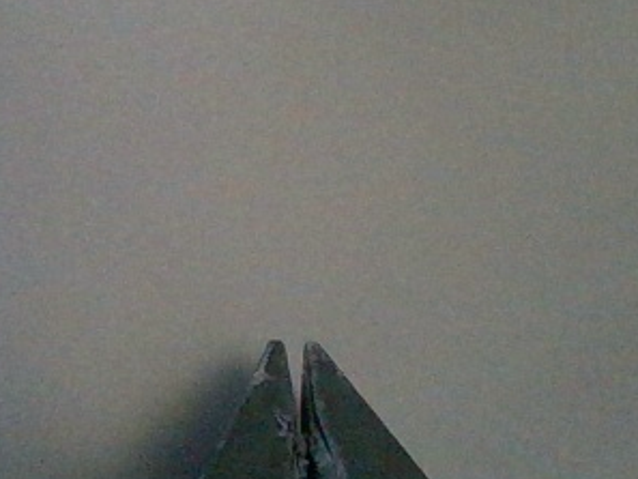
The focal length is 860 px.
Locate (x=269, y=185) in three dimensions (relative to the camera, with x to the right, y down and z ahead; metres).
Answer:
(-0.007, -0.008, 0.122)

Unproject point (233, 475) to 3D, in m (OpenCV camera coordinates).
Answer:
(-0.008, 0.021, 0.077)

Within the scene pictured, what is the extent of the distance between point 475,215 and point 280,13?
1.78 inches

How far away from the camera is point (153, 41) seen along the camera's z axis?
0.395 feet

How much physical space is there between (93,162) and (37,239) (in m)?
0.01

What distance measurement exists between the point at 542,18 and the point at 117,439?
113 millimetres

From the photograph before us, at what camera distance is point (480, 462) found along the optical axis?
0.494ft

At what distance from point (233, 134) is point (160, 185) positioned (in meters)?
0.01

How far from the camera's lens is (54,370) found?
110mm

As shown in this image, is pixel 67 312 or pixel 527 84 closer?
pixel 67 312

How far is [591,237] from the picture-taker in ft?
0.54

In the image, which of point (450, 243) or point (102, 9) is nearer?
point (102, 9)

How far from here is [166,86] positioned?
119mm

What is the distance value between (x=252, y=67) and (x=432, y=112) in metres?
0.03

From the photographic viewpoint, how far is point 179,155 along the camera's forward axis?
0.385 ft

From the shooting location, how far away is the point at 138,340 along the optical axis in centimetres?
11.0

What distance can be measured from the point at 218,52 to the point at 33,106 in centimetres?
2.9

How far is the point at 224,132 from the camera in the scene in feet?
0.40

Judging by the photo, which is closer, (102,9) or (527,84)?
(102,9)

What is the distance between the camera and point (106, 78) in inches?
4.56

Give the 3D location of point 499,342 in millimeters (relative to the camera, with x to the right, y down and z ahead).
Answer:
(29, 17, 149)
